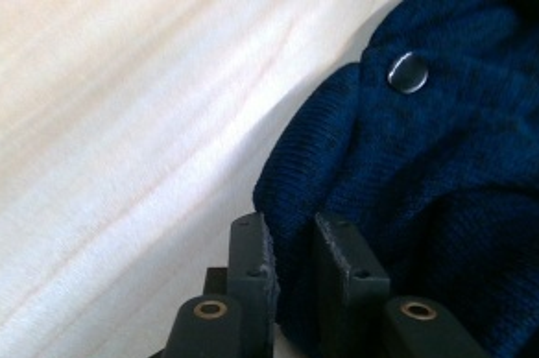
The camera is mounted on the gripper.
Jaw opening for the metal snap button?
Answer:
0.5 in.
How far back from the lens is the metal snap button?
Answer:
4.7 in.
